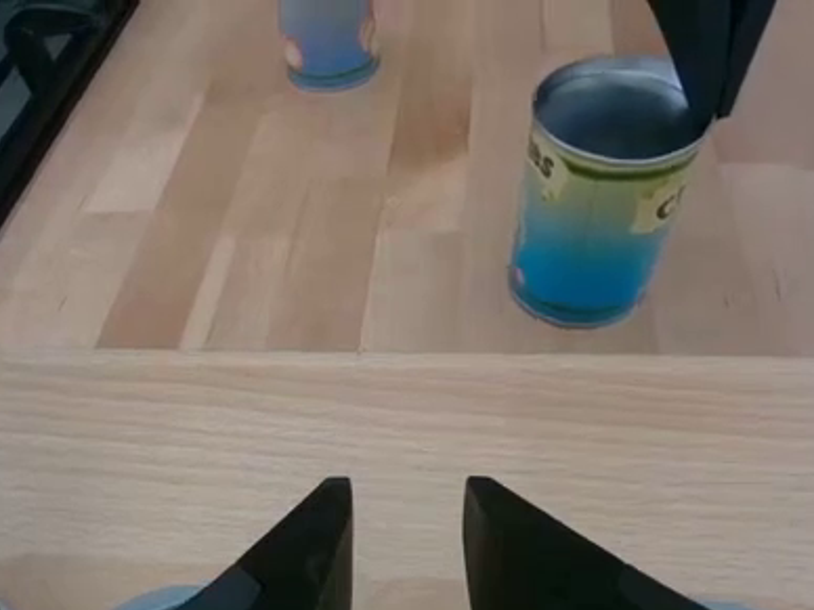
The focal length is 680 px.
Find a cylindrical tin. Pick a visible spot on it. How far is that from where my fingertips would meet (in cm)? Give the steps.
Where the fingertips would meet: at (405, 503), depth: about 11.0 cm
Cylindrical tin: at (613, 145), depth: about 25.2 cm
Forward = object depth - fingertip depth = 25.2 - 11.0 = 14.2 cm
Right of the fingertips: about 9.1 cm
Down from the fingertips: about -10.8 cm
Total distance = sqrt(forward^2 + right^2 + down^2) = sqrt(14.2^2 + 9.1^2 + (-10.8)^2) = 20.0 cm
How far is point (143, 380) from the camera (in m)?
0.283
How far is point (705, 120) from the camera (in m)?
0.247
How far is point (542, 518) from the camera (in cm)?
8.9
